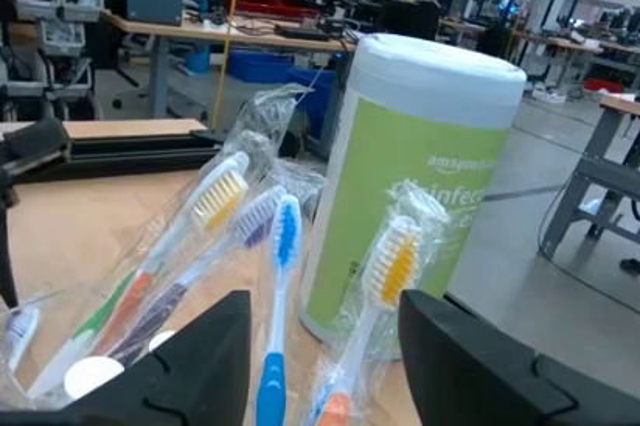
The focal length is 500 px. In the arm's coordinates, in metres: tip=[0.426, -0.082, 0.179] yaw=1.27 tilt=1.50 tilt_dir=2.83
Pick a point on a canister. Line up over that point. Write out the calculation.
Canister: pixel (407, 174)
Where the gripper would land: below the picture
Error right in the picture ≈ 0.071 m
Error up in the picture ≈ 0.193 m
Picture right, in the arm's axes = (cos(yaw), sin(yaw)) = (cos(1.27), sin(1.27)) = (0.296, 0.955)
Picture up, in the arm's axes = (-sin(yaw), cos(yaw)) = (-0.955, 0.296)
Move = error right × picture right + error up × picture up = 0.071 × (0.296, 0.955) + 0.193 × (-0.955, 0.296) = (-0.163, 0.125) m
Target = tip + move = (0.426, -0.082) + (-0.163, 0.125) = (0.263, 0.043) m
Distance to move = √((-0.163)² + 0.125²) = 0.205 m
Lined up to begin with (within 0.02 m)? 0.205 ≥ 0.02, so no
